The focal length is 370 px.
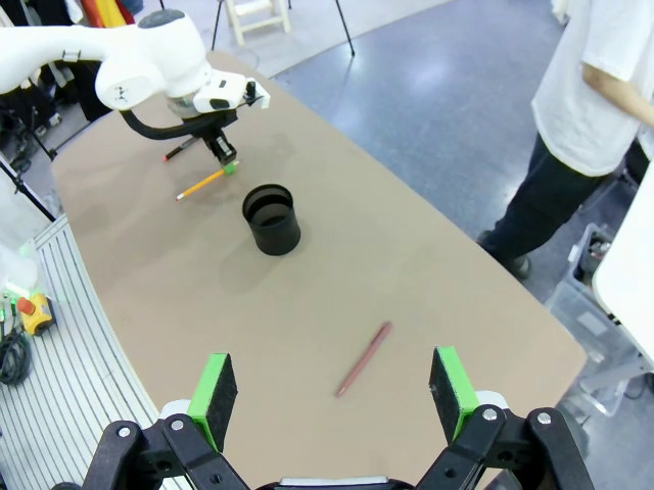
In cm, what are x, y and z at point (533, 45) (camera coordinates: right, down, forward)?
(179.3, -181.5, 250.0)

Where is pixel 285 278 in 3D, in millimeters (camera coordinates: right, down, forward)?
(-70, 40, 618)

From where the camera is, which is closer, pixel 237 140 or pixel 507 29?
pixel 237 140

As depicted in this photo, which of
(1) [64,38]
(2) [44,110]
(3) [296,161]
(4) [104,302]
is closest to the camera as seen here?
(1) [64,38]

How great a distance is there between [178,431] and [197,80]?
54.1cm

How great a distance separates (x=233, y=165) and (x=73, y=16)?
146.7cm

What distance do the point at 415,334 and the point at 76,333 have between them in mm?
759

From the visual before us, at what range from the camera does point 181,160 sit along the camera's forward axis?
2.489 ft

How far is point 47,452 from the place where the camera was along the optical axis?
1.953 feet

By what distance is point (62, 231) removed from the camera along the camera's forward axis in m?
0.864

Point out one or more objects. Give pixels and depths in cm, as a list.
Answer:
- dark red pen (365,359): 54.4 cm

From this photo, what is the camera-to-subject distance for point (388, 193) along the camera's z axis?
684mm

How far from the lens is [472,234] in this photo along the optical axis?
1.699 meters

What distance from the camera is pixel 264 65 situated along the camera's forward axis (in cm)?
241.5

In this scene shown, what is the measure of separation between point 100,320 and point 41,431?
1.097 ft

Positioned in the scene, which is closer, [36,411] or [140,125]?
[140,125]

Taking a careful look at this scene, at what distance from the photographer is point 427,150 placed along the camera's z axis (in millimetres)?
1957

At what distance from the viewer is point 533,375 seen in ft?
1.684
